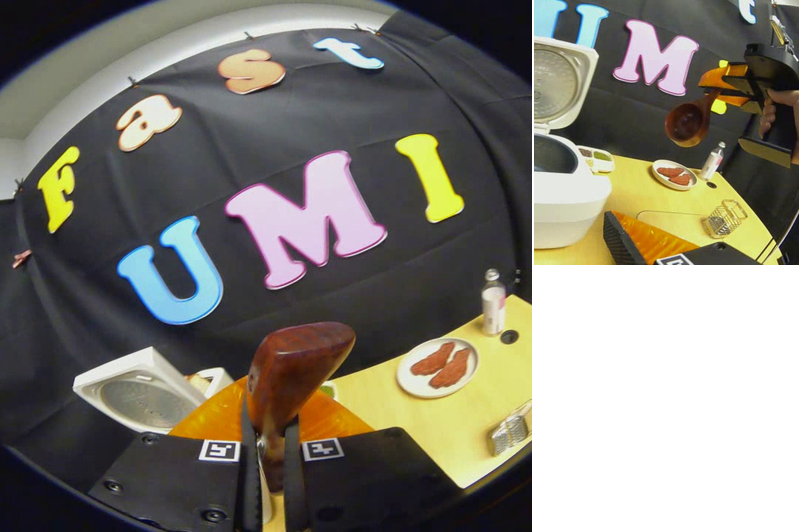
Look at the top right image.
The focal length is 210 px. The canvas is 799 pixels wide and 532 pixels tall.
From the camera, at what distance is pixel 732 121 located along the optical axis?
1.199 m

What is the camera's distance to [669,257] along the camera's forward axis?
0.091 m

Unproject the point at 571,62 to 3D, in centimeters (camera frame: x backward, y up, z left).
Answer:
(-39.6, 17.9, 19.8)

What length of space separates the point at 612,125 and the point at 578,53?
53.4 cm

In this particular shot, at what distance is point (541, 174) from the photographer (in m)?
0.254

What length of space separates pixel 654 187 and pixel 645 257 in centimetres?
64.3

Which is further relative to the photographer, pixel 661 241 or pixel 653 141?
pixel 653 141

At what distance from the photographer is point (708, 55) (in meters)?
0.957

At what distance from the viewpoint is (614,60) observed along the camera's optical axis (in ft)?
2.583

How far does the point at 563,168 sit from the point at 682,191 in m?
0.492

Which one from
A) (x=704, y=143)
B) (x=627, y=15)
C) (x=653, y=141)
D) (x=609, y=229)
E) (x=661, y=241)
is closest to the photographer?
(x=661, y=241)

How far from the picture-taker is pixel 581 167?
15.38 inches

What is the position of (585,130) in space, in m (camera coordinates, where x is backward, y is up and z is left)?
(-0.855, 0.007, 0.351)

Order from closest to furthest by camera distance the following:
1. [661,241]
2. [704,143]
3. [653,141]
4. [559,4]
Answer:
[661,241], [559,4], [653,141], [704,143]

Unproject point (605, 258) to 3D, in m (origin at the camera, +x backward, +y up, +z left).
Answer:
(-0.343, -0.292, 0.082)

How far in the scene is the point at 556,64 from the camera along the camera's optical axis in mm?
381

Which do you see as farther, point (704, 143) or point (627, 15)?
point (704, 143)

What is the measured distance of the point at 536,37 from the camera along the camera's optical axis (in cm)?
33.1

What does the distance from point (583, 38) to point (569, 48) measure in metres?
0.400

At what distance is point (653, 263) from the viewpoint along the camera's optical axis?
87 millimetres

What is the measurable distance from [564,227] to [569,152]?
22.0 centimetres

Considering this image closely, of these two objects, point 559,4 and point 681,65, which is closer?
point 559,4

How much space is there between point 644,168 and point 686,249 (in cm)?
74.8
